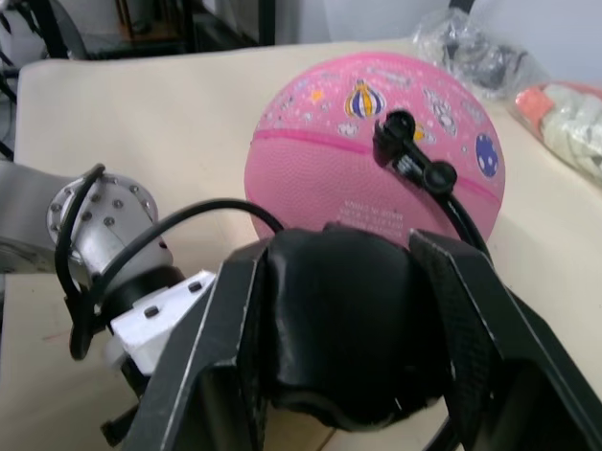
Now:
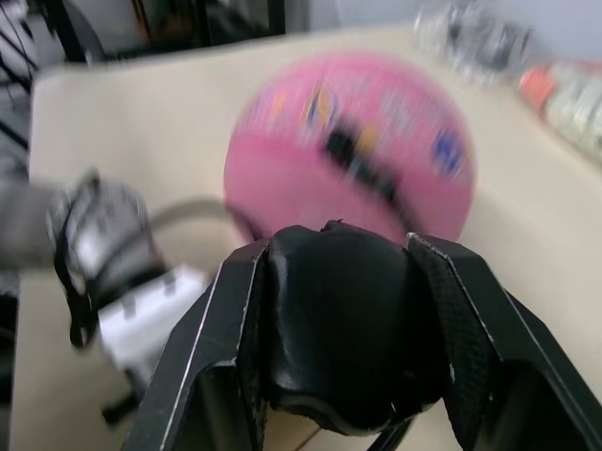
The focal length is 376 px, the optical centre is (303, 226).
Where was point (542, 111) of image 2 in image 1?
[538, 130]
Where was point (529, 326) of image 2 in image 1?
on the gripper
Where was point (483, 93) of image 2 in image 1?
hidden
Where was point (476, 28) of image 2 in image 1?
[473, 48]
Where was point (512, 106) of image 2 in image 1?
[508, 124]
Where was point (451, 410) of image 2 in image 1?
on the gripper
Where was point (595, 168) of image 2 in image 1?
[591, 186]
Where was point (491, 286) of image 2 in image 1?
on the gripper
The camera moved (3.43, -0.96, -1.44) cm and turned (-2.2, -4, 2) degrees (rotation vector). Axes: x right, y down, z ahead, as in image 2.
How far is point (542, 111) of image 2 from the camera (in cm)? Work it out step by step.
In image 1: (538, 130)
Lens distortion: small
Corrected for the turn = (538, 130) rotated by (2.2, 4, -2) degrees = (575, 100)
Disparity in x = 575 − 542 = 33 px
Pixels from centre = 575 − 303 = 272 px
Depth = (focal length × move right − pixels from centre × move ahead) ÷ disparity = (376 × 3.43 − 272 × (-1.44)) ÷ 33 = (1289.68 − (-391.68)) ÷ 33 = 1681.36 ÷ 33 = 51.0 cm
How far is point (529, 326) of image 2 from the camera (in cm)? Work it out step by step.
In image 1: it moves with the camera, so can't triangulate
Estimated depth ≈ 6.1 cm
